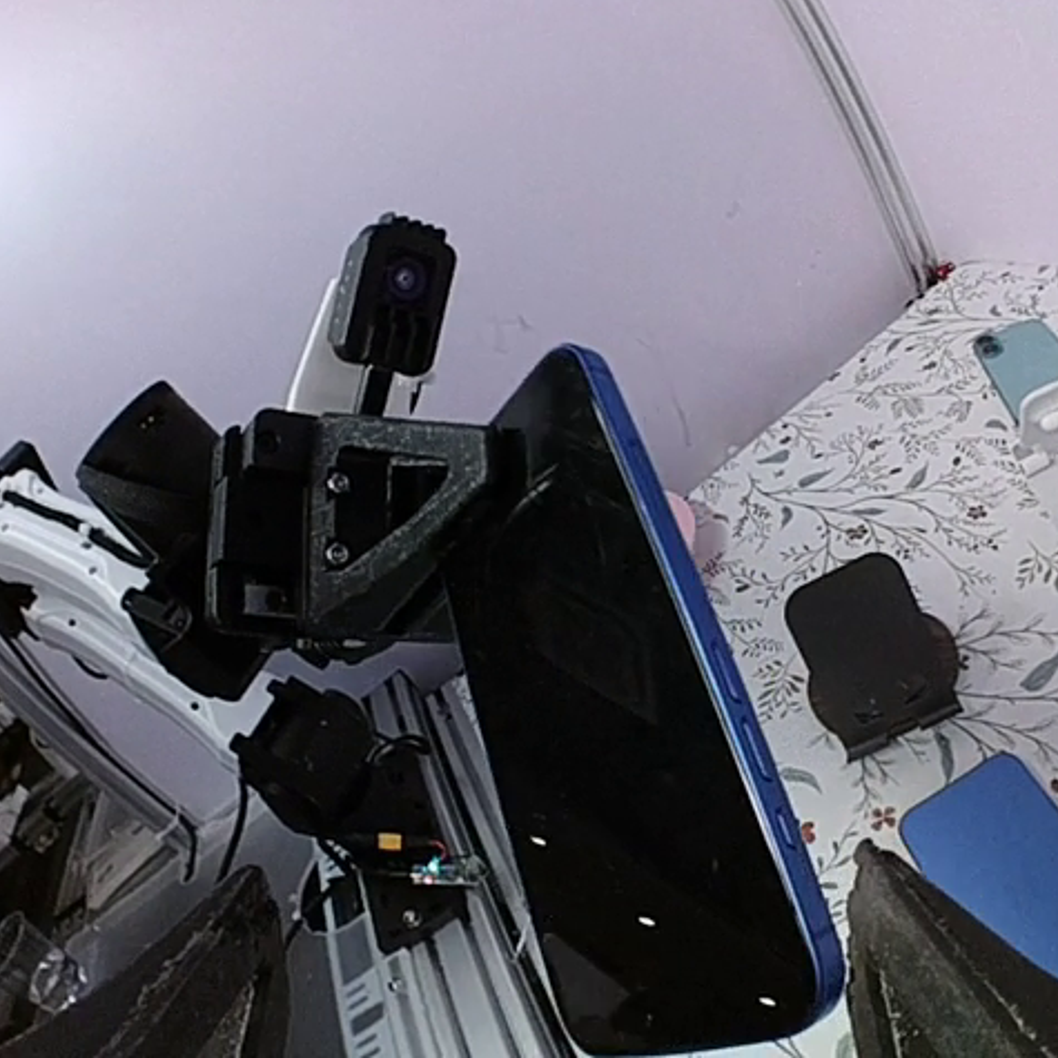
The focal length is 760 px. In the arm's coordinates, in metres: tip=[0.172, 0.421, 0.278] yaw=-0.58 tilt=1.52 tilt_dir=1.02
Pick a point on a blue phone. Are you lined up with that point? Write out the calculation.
Blue phone: at (990, 836)
Where the gripper would land if it went straight down: (686, 997)
Offset right in the image ~ 0.072 m
Offset up in the image ~ 0.129 m
Image right, in the arm's axes = (cos(yaw), sin(yaw)) = (cos(-0.58), sin(-0.58)) = (0.836, -0.548)
Image up, in the arm's axes = (-sin(yaw), cos(yaw)) = (0.548, 0.836)
Move = offset right * image right + offset up * image up = 0.072 * (0.836, -0.548) + 0.129 * (0.548, 0.836) = (0.131, 0.068) m
New position = tip + move = (0.172, 0.421) + (0.131, 0.068) = (0.303, 0.489) m
Distance to move = sqrt(0.131**2 + 0.068**2) = 0.148 m
Lined up (within 0.02 m)? 0.148 >= 0.02, so no
